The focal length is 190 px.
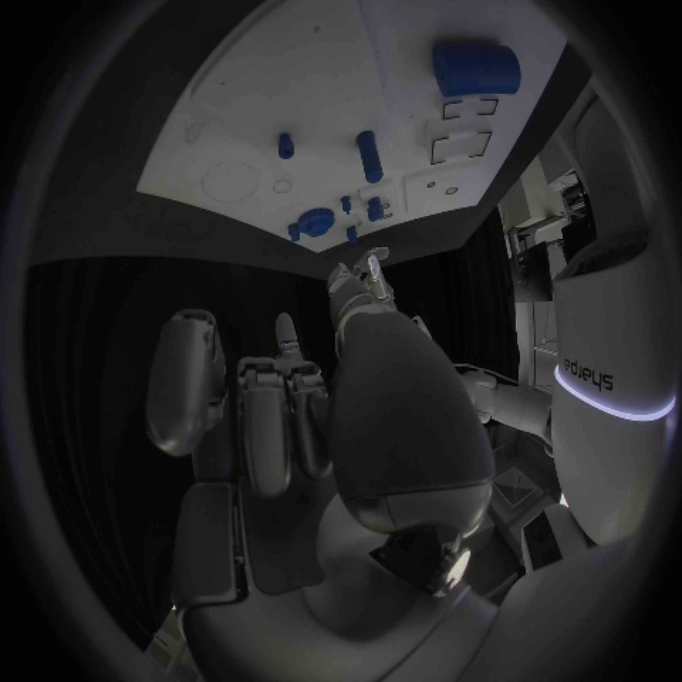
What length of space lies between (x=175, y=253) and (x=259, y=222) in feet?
0.53

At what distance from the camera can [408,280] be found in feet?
3.98

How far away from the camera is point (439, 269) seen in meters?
1.35

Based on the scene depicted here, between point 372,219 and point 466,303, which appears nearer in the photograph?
point 372,219

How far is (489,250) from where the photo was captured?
1109mm

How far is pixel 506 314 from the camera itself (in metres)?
1.07

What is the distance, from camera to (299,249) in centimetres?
41.7

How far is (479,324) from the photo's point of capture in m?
1.22

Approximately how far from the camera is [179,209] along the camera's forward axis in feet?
0.55

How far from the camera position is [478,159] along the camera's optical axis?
0.547 ft

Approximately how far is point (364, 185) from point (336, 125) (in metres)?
0.12

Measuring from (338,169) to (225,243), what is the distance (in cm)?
23.0

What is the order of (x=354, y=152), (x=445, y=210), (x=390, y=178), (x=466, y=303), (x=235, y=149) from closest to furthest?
(x=235, y=149), (x=354, y=152), (x=390, y=178), (x=445, y=210), (x=466, y=303)

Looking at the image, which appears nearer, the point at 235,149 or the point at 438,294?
the point at 235,149

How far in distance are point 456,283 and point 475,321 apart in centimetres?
27.8

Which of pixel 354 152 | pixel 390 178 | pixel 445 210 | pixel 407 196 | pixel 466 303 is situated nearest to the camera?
pixel 354 152

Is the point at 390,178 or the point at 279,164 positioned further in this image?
the point at 390,178

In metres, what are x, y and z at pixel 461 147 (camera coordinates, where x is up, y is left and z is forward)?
(0.163, -0.132, 0.137)

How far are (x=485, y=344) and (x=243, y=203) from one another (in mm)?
1618

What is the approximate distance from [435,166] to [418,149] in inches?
1.83

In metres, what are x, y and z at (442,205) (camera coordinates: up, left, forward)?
(0.202, -0.200, 0.294)

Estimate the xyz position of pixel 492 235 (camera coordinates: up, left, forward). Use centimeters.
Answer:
(62.8, -117.7, 107.4)

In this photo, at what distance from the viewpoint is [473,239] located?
3.807 feet
